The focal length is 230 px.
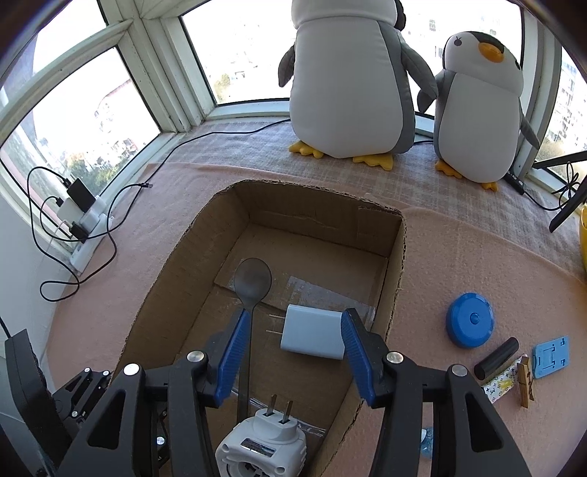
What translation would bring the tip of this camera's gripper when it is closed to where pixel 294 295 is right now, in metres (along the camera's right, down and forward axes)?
(-0.001, -0.001, 0.068)

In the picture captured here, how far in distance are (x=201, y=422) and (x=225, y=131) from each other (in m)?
0.493

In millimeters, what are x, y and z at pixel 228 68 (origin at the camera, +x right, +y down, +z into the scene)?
(-149, -418, 362)

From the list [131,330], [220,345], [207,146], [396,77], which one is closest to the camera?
[220,345]

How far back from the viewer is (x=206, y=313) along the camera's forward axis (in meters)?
0.205

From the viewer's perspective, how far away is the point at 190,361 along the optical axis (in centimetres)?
7.1

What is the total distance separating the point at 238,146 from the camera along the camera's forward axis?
0.365 meters

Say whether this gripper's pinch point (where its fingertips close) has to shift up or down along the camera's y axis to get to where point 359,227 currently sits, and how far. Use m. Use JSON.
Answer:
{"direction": "up", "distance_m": 0.060}

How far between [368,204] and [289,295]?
102 mm

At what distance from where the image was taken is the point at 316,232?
0.218m

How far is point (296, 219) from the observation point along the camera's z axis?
216 millimetres

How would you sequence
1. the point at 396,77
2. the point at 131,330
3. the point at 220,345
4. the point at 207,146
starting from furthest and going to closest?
the point at 207,146 → the point at 396,77 → the point at 131,330 → the point at 220,345

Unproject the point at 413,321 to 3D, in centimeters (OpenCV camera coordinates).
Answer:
(10.1, 5.6, 16.9)

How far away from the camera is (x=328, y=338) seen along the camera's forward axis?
149mm

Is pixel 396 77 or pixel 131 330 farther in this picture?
pixel 396 77

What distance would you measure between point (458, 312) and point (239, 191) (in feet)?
0.755

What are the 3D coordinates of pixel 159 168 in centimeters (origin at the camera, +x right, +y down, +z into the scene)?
(-28.8, -18.5, 39.6)

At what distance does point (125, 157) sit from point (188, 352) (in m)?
0.497

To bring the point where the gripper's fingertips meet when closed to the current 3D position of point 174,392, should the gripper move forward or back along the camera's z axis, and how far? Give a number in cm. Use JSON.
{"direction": "back", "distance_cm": 7.5}

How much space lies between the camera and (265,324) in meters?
0.189

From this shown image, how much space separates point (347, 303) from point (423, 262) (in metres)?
0.087

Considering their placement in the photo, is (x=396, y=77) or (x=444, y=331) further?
(x=396, y=77)

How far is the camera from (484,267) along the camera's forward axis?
6.86 inches

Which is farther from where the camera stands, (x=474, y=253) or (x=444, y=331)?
(x=474, y=253)

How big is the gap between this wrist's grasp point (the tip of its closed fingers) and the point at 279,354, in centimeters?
6.5

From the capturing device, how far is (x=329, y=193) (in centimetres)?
17.2

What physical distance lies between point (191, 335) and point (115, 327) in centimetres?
14.2
